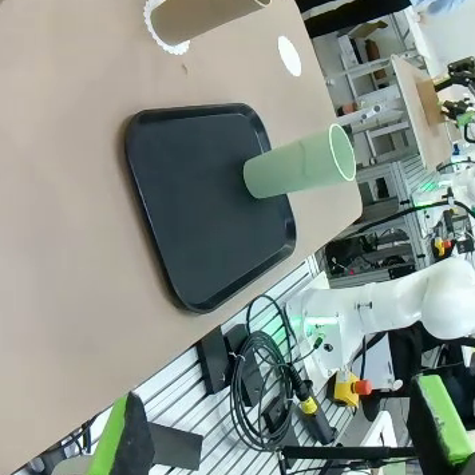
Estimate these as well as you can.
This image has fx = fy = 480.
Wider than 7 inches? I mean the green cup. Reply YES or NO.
NO

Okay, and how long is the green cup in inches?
Roughly 6.8 inches at its longest.

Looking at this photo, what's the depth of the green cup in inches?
It's 26.6 inches away.

